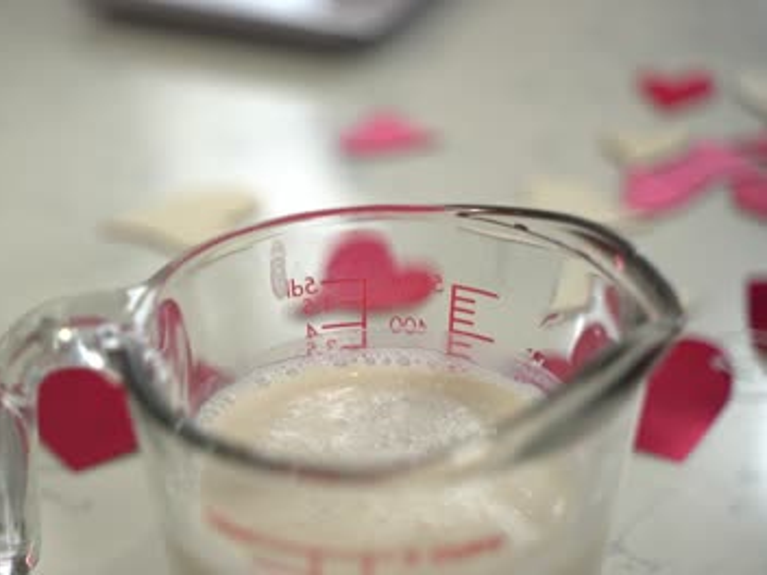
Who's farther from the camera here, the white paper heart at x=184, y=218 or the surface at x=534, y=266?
That would be the white paper heart at x=184, y=218.
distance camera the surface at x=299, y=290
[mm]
Its depth is about 537mm.
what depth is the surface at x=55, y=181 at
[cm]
Estimated at 78.2cm.
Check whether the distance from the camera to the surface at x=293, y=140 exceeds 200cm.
No
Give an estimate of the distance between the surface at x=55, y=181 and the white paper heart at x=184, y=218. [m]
Around 0.079m.
